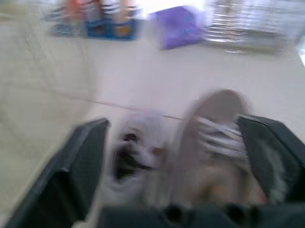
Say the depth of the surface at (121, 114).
It's roughly 0.338m from the lens.
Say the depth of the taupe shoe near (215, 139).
It's roughly 0.232m from the lens.
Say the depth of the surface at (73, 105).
It's roughly 0.350m from the lens.
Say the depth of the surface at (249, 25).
It's roughly 0.458m from the lens.
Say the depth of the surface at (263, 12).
It's roughly 0.427m from the lens.
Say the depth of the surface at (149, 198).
It's roughly 0.223m from the lens.
